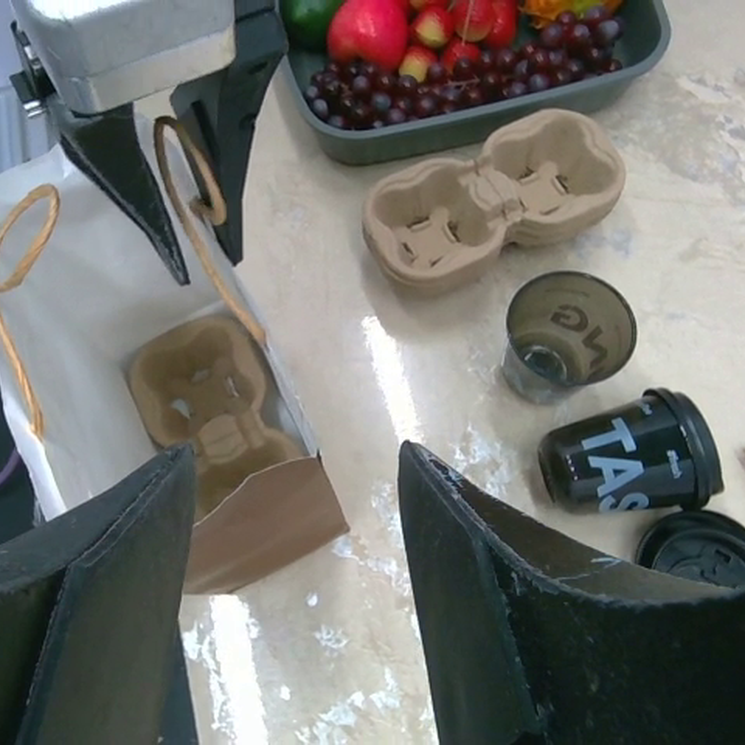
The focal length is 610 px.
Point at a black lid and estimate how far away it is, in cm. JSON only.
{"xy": [697, 433], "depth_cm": 40.4}
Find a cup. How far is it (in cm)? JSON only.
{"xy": [570, 325], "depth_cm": 49.4}
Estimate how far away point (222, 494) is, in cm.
48.7
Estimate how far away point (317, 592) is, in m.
0.479
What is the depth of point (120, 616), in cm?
8.8
